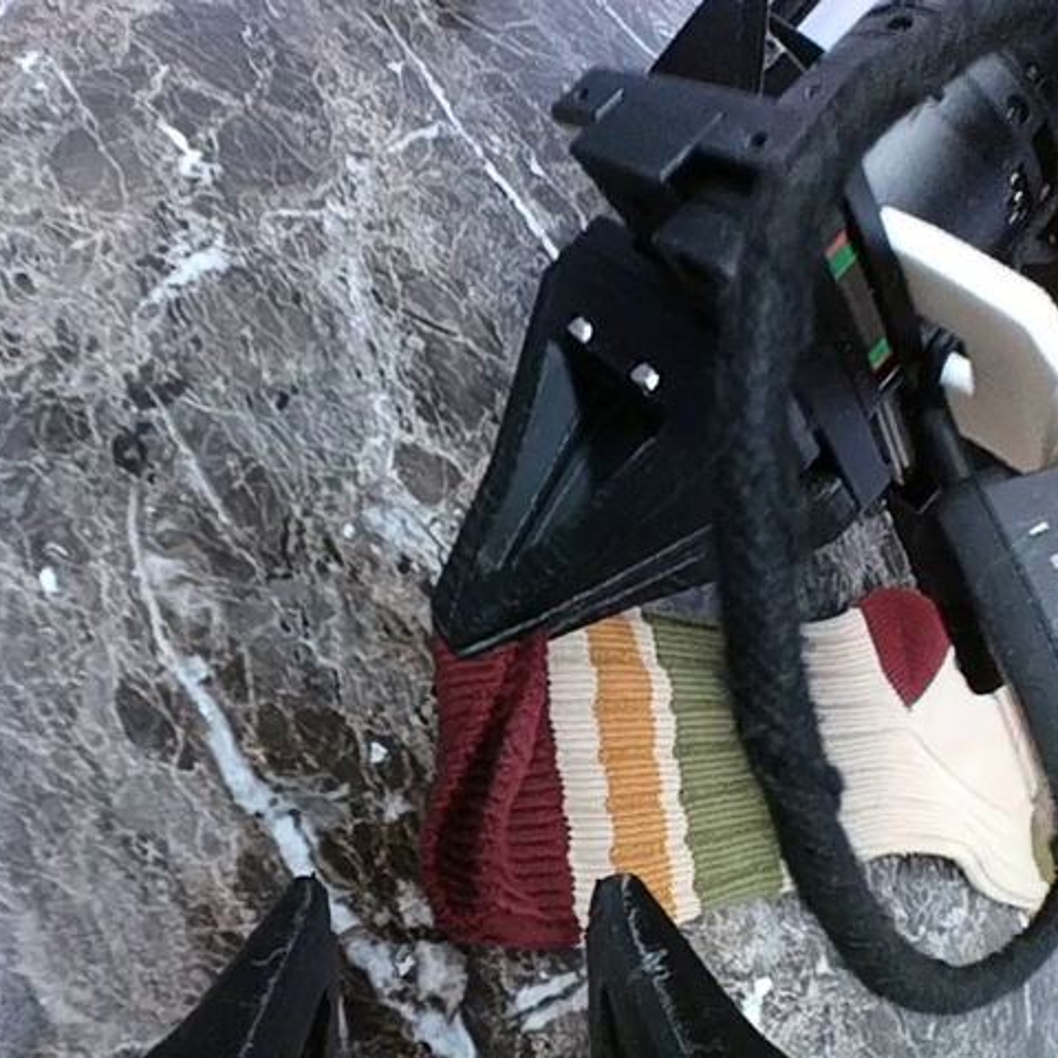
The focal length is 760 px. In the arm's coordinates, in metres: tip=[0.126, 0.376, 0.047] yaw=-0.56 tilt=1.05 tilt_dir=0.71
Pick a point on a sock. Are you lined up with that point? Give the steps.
Sock: at (594, 761)
Where the gripper would land if lowered straight down: (363, 917)
Offset right in the picture ≈ 0.049 m
Offset up in the picture ≈ 0.033 m
Picture right, in the arm's axes = (cos(yaw), sin(yaw)) = (cos(-0.56), sin(-0.56)) = (0.847, -0.531)
Picture up, in the arm's axes = (-sin(yaw), cos(yaw)) = (0.531, 0.847)
Move = offset right * picture right + offset up * picture up = 0.049 * (0.847, -0.531) + 0.033 * (0.531, 0.847) = (0.059, 0.002) m
Target = tip + move = (0.126, 0.376) + (0.059, 0.002) = (0.185, 0.378) m
Distance to move = sqrt(0.059^2 + 0.002^2) = 0.059 m
Lined up (within 0.02 m)? 0.059 >= 0.02, so no
